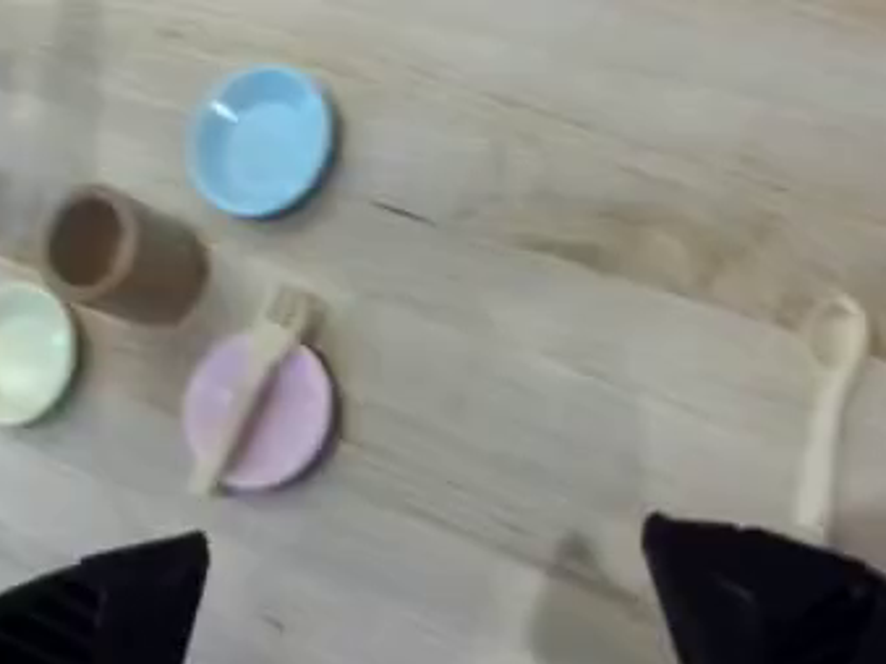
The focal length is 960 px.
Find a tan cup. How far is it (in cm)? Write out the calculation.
Position in the image: (124, 260)
Edge pixels: (99, 310), (148, 206)
Apparent size = √((148 - 99)² + (310 - 206)²) = 115 px
True size ≈ 5.5 cm
Distance from the camera = focal length · true size / apparent size = 960 · 5.5 / 115 = 45.9 cm
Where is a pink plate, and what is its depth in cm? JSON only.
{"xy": [291, 427], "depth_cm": 46.6}
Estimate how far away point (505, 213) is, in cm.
44.8
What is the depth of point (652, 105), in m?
0.43
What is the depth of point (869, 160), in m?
0.40
